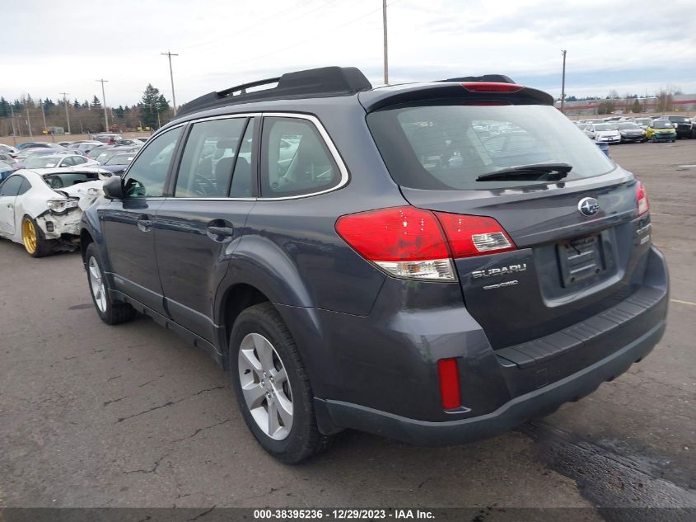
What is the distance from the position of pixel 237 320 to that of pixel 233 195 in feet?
2.32

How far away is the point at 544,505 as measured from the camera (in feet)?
8.62

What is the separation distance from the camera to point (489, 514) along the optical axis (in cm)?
259

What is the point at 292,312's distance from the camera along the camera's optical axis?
8.78 feet

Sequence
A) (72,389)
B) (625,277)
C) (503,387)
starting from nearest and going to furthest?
(503,387)
(625,277)
(72,389)

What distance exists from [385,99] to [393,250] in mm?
807

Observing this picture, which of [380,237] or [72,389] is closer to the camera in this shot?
[380,237]

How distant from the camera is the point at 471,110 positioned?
2.88 meters

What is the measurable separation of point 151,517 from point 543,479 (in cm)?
186

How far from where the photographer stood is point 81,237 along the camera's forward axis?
228 inches

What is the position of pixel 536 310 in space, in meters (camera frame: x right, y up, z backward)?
(0.80, -0.21, -2.47)

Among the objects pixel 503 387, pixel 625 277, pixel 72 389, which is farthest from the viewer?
pixel 72 389

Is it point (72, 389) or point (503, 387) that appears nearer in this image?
point (503, 387)

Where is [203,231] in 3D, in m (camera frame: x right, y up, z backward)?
(-0.85, 0.17, -3.40)

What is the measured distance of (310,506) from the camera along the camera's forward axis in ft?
8.88

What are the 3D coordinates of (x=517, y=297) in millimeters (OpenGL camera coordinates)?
(699, -149, -2402)

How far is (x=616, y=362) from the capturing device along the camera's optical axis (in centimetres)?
272

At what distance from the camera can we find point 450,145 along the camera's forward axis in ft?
8.67

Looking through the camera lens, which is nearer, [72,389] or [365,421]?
[365,421]

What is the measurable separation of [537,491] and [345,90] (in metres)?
2.14

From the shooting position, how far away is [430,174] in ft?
8.18

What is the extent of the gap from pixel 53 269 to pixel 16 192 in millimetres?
2308

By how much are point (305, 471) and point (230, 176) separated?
5.52 ft
